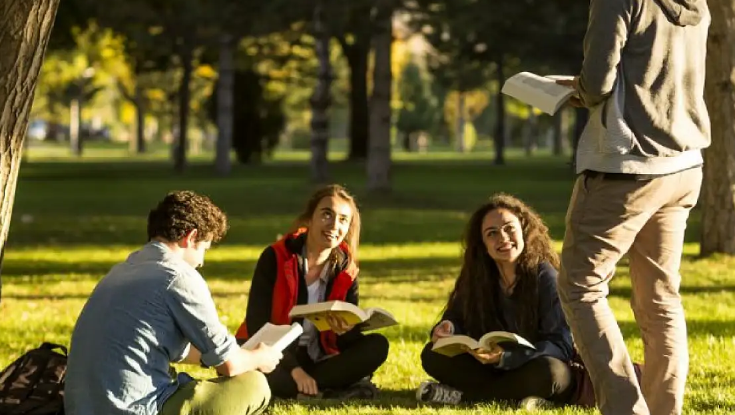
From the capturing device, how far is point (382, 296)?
563 inches

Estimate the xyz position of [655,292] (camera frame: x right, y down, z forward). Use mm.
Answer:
(1170, 344, 5972)

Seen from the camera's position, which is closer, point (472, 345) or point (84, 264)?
point (472, 345)

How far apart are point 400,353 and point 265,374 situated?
221 centimetres

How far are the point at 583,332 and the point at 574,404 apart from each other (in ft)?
7.05

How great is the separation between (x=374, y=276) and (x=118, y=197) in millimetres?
17685

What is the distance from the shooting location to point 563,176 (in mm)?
45304

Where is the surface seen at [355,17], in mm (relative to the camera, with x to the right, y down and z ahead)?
(-251, -3867, 30035)

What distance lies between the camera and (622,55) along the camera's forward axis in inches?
228

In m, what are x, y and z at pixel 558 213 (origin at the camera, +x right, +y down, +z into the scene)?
(3.50, 0.11, 26.88)

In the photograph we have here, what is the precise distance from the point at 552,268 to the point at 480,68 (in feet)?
165

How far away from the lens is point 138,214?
27.3m

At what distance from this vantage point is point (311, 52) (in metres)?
61.9

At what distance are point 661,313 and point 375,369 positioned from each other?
2.95 meters

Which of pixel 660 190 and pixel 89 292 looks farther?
pixel 89 292

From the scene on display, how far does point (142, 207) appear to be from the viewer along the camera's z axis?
1156 inches

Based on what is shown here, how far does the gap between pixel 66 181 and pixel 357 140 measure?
12.3m

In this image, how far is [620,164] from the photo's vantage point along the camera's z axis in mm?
5691

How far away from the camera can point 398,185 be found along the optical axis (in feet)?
127

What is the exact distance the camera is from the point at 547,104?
5780 millimetres

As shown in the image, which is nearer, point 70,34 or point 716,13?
point 716,13

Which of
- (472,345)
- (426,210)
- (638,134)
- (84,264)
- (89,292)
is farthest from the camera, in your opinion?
(426,210)

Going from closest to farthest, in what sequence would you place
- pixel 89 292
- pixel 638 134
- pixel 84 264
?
pixel 638 134
pixel 89 292
pixel 84 264
